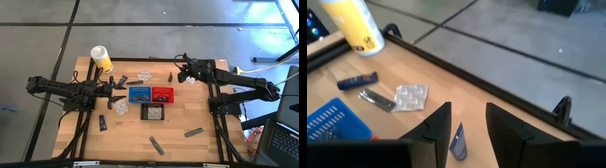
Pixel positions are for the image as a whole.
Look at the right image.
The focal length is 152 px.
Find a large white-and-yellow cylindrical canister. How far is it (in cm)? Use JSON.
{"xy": [350, 24], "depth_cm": 44.9}
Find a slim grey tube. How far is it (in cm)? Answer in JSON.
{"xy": [377, 99], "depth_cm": 40.9}
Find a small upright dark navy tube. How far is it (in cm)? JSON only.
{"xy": [458, 141], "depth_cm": 23.8}
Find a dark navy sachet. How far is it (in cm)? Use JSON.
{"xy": [356, 80], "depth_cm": 43.7}
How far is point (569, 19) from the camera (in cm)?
215.4
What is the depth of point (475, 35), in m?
2.03
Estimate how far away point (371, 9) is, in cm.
288.6
